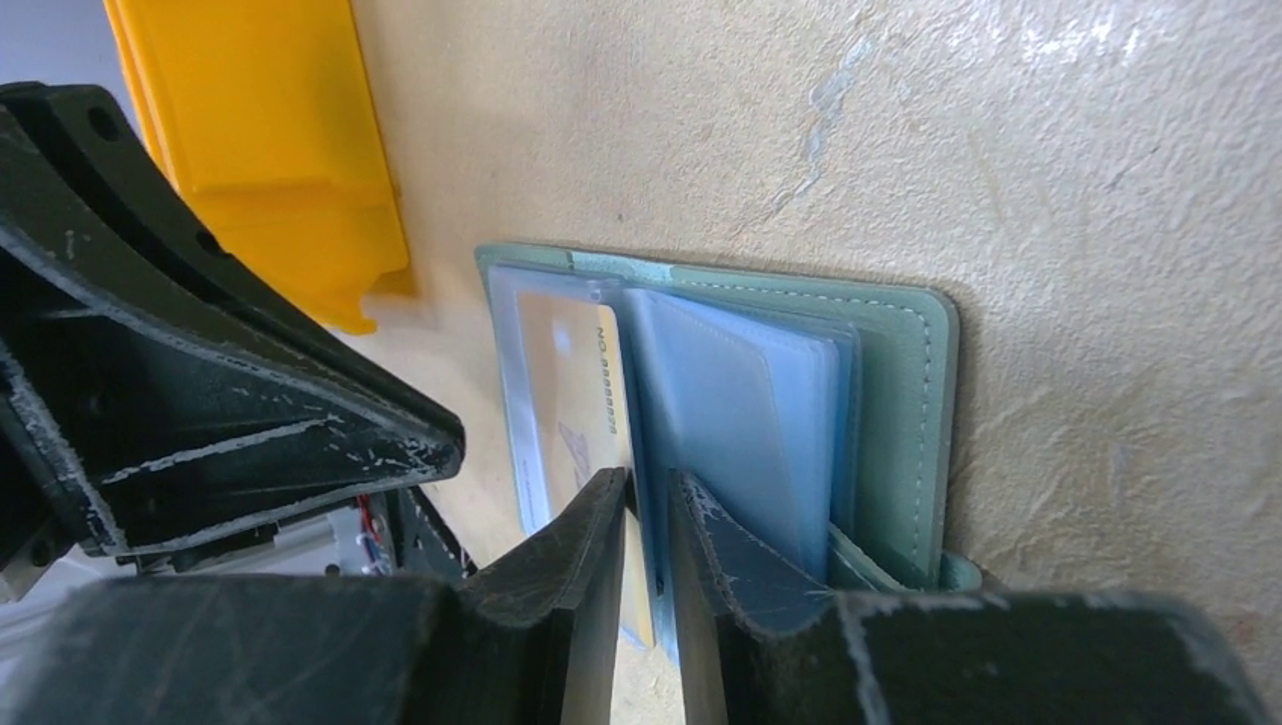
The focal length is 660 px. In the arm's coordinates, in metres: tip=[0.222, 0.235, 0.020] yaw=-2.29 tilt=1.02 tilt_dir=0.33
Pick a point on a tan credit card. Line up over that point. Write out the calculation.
Tan credit card: pixel (567, 325)
Going straight down, the gripper lands at: (644, 487)
Error right in the image ≈ -0.030 m
Error up in the image ≈ 0.031 m
Image right, in the arm's axes = (cos(yaw), sin(yaw)) = (cos(-2.29), sin(-2.29)) = (-0.659, -0.752)
Image up, in the arm's axes = (-sin(yaw), cos(yaw)) = (0.752, -0.659)
Move = error right · image right + error up · image up = -0.030 · (-0.659, -0.752) + 0.031 · (0.752, -0.659) = (0.043, 0.002) m
Target = tip + move = (0.222, 0.235) + (0.043, 0.002) = (0.265, 0.237) m
Length of the move = √(0.043² + 0.002²) = 0.043 m
Already lined up (within 0.02 m)? 0.043 ≥ 0.02, so no
